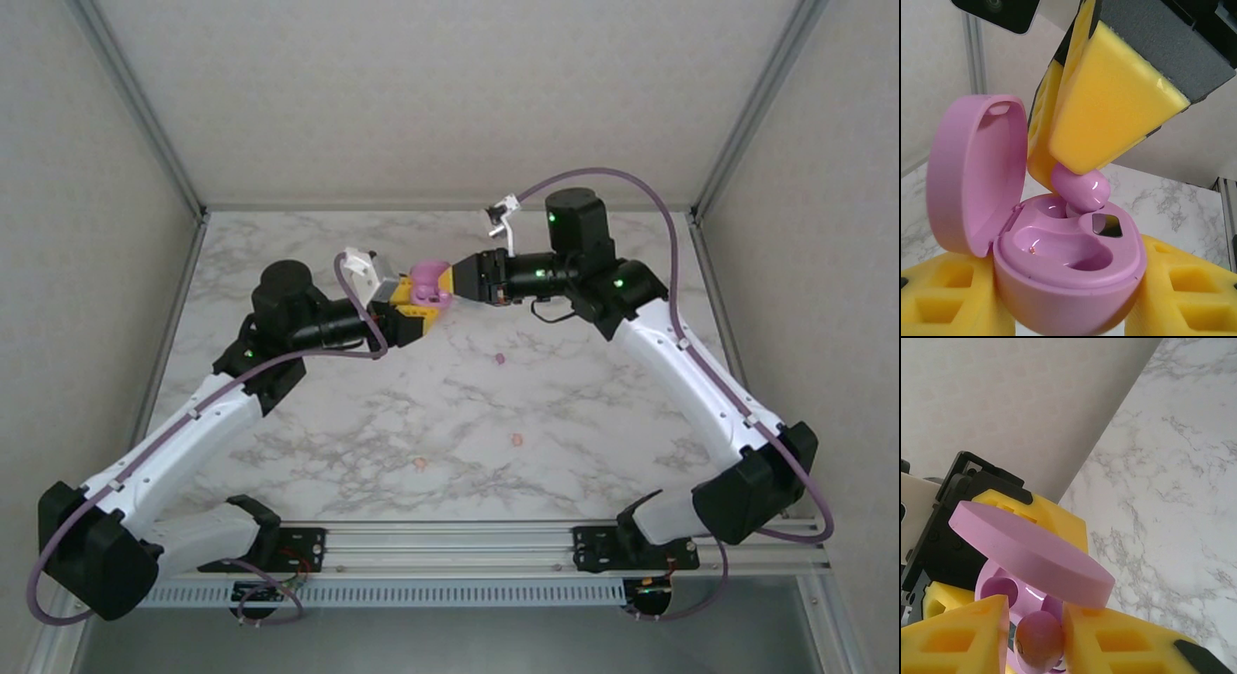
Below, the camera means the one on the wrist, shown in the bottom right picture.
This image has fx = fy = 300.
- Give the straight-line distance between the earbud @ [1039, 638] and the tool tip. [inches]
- It's 0.4in.
